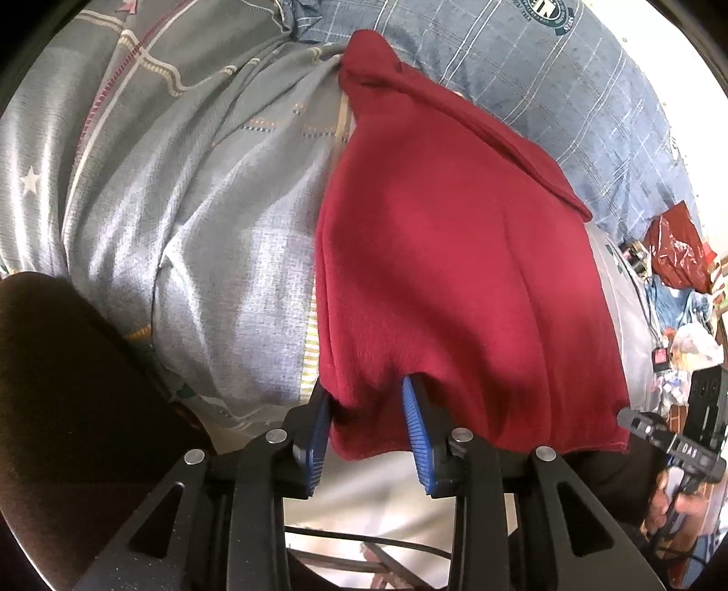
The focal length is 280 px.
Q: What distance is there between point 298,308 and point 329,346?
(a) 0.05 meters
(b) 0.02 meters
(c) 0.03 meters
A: (a)
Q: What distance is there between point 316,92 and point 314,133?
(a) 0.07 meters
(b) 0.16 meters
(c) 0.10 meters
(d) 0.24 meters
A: (a)
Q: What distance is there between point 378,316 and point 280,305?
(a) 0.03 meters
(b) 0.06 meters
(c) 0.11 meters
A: (b)
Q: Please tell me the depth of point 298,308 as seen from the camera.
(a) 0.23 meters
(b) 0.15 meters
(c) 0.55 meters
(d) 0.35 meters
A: (b)
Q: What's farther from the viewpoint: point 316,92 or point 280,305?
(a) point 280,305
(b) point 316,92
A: (b)
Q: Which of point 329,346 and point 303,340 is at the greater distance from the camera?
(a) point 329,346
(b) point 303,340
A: (b)
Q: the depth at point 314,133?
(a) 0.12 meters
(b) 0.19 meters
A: (b)
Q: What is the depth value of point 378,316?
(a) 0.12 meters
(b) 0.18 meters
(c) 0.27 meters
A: (a)
